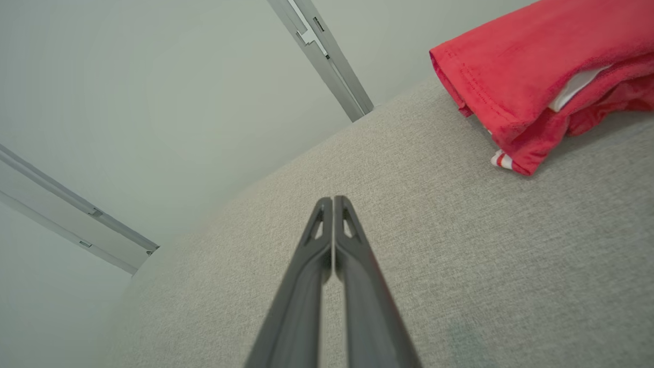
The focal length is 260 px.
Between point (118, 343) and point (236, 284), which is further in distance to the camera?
point (118, 343)

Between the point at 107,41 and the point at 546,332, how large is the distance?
92.7 centimetres

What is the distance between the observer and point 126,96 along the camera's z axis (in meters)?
0.710

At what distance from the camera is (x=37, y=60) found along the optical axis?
645mm

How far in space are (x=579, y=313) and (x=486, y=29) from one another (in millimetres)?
241

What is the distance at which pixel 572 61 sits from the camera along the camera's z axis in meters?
0.153

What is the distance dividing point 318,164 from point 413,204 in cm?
18.9

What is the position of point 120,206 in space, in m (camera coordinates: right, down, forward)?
(-0.778, 0.084, 0.968)

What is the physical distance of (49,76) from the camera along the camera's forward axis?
672 mm

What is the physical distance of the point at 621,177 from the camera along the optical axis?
0.151 meters

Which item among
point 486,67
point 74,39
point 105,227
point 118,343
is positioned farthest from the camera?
point 105,227

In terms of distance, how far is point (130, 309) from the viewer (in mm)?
460

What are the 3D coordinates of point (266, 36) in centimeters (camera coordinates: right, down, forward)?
(-14.4, -35.0, 61.8)

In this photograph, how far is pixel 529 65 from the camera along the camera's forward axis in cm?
18.2

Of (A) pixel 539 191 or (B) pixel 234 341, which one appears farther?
(B) pixel 234 341

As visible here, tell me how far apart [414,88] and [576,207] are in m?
0.291

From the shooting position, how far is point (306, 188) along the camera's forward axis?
358mm

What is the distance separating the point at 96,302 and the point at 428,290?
3.905 ft

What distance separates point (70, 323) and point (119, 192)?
1.530ft

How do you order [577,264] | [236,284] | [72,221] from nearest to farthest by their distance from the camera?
[577,264] < [236,284] < [72,221]

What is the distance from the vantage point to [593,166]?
16.4 centimetres

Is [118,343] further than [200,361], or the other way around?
[118,343]

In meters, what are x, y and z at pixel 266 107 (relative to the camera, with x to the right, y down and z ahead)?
(-0.167, -0.211, 0.725)
